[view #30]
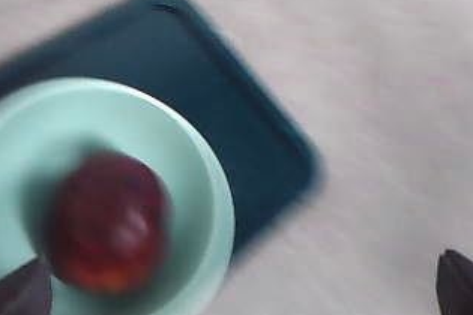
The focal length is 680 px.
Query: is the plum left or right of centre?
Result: left
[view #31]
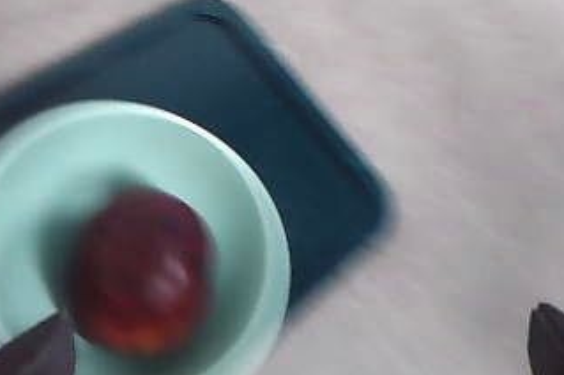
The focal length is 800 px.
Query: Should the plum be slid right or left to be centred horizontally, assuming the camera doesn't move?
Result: right
